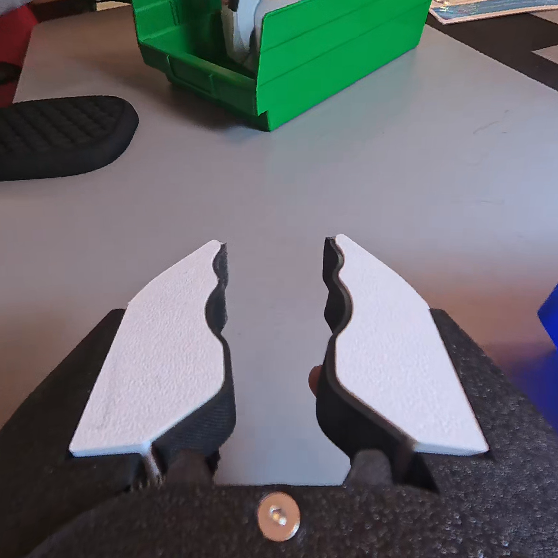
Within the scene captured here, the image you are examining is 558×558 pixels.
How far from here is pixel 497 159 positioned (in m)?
0.298

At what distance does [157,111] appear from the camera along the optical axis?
15.49 inches

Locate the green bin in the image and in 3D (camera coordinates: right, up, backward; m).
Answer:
[341, 49], at (0.062, 0.228, -0.343)

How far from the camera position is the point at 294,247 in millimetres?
255

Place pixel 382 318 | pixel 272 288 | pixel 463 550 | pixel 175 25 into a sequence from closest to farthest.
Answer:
pixel 463 550 → pixel 382 318 → pixel 272 288 → pixel 175 25

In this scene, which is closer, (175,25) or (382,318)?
(382,318)

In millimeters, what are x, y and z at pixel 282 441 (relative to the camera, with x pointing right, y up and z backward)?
(2, -79, -179)

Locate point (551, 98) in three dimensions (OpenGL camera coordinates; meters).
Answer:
(0.273, 0.182, -0.349)

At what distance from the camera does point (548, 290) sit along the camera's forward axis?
218mm

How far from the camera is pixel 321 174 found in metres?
0.304

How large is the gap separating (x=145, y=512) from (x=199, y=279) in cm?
6.2

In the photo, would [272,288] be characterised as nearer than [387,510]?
No

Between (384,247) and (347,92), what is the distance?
0.232 m

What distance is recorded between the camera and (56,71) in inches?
19.07

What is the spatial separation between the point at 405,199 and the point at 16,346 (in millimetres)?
287

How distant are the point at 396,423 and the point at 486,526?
19 mm

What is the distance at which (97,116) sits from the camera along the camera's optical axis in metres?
0.356

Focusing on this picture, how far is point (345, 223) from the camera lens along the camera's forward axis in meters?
0.266
